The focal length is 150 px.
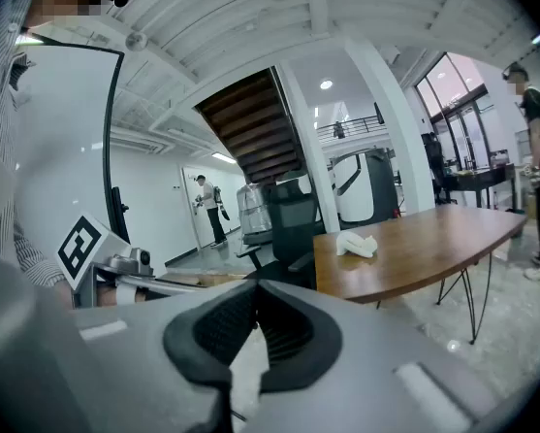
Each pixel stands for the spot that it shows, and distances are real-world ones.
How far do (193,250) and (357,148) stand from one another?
7.06 m

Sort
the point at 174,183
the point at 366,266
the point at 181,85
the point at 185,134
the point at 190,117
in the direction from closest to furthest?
the point at 366,266 → the point at 181,85 → the point at 190,117 → the point at 185,134 → the point at 174,183

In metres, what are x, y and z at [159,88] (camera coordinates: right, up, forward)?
(-1.467, 1.718, 1.236)

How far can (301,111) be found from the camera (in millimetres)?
1335

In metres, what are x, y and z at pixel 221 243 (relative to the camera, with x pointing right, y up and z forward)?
(-1.159, -0.652, 3.379)

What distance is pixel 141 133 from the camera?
1.63 m

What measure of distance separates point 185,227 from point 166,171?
1.28 meters

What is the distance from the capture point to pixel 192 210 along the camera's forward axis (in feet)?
10.24

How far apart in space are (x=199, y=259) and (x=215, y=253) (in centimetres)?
33.2

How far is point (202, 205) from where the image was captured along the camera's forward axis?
11.304 ft

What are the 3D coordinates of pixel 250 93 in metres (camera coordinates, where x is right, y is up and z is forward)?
(-0.263, 1.844, 1.771)

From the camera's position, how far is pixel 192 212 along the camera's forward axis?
10.212 feet

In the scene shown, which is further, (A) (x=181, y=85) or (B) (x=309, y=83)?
(B) (x=309, y=83)

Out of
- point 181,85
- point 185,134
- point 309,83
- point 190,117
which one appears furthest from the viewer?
point 309,83

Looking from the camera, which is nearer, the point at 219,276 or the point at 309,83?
the point at 219,276

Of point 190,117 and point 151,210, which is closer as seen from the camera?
point 190,117

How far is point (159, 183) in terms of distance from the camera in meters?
2.39

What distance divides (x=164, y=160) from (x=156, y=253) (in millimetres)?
1916

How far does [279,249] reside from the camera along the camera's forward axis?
1.32m

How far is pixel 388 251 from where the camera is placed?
1.556 ft

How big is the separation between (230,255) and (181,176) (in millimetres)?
2159

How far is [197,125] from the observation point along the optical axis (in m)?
2.15

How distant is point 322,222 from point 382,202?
0.92 meters
